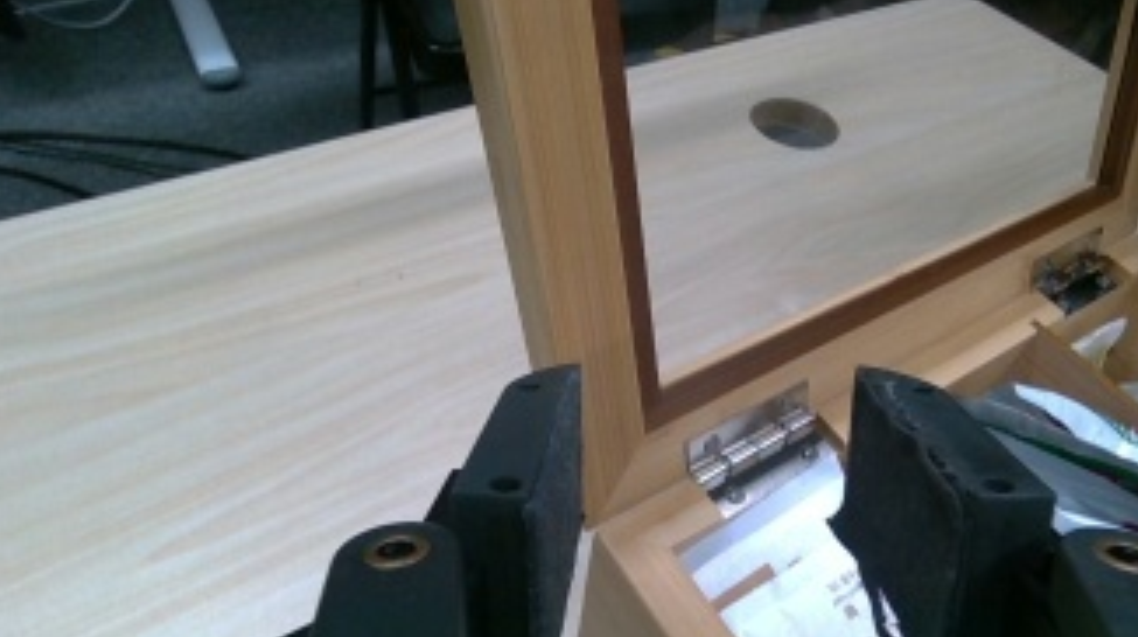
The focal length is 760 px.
Input: Jaw opening for the hinge at pixel (751, 453)?
(a) 2 centimetres
(b) 3 centimetres
(c) 6 centimetres
Output: (a)
